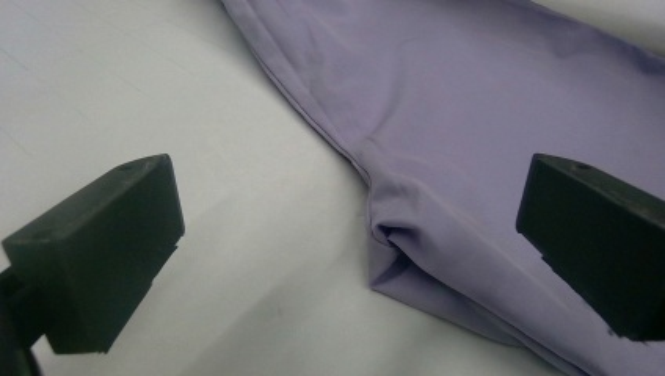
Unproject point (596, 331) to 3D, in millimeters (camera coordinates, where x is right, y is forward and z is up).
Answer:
(71, 91, -39)

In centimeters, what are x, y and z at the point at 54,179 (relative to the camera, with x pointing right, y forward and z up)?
(-11.8, 14.3, 0.4)

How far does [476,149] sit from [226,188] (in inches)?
4.74

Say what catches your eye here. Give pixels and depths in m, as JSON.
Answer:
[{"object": "fabric", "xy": [471, 118], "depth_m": 0.184}]

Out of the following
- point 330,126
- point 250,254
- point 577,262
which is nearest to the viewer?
point 577,262

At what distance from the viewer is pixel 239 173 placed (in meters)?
0.152

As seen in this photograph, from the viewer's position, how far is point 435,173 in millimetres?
153

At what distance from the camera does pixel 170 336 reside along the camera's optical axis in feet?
0.351

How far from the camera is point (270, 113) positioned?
18.1 cm

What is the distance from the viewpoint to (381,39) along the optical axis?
0.231 metres

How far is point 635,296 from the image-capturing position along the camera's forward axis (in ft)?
0.173

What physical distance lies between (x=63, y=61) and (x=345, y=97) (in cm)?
16.8

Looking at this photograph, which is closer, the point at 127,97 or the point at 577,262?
the point at 577,262

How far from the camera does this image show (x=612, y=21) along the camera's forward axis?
287mm

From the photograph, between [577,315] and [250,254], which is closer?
[577,315]

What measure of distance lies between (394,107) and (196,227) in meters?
0.117

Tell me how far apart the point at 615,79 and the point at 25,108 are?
1.124 feet

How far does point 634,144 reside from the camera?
0.586 ft
